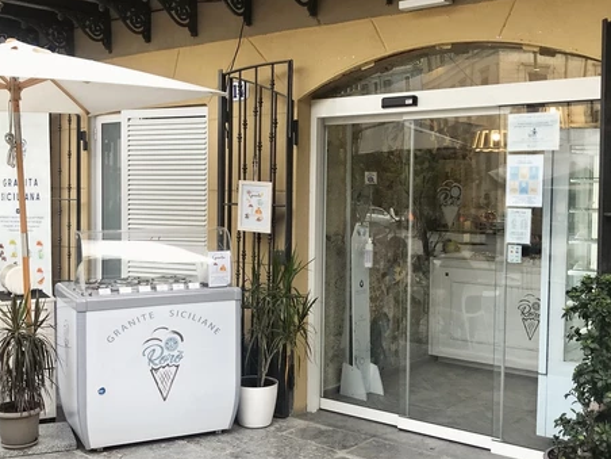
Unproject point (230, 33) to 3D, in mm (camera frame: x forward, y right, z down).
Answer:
(6053, -634, -1650)

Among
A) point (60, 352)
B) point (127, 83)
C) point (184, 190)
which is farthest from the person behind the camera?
point (184, 190)

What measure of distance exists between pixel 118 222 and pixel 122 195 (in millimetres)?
363

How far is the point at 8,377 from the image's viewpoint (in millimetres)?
4735

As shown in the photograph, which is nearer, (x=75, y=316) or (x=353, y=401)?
(x=75, y=316)

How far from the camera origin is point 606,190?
3.90 m

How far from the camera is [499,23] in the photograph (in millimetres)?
4654

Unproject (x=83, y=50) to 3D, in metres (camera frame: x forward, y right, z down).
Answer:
(7.29, -2.27, -1.82)

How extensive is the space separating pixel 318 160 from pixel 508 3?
1839 mm

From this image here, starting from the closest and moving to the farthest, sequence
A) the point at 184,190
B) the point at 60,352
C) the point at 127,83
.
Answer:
the point at 127,83 → the point at 60,352 → the point at 184,190

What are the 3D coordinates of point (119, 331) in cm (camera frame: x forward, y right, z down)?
(474, -124, 68)

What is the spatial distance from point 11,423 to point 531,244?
144 inches

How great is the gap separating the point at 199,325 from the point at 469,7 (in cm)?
282

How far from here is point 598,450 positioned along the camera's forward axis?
3.53 m

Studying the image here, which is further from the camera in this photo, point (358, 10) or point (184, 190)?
point (184, 190)

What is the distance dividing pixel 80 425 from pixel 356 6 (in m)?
3.53

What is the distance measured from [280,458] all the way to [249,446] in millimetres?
312

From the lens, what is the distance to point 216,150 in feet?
20.4

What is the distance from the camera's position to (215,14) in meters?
6.14

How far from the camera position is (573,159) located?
15.6 feet

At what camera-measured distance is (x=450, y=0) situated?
189 inches

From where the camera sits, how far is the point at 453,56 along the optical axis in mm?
5064
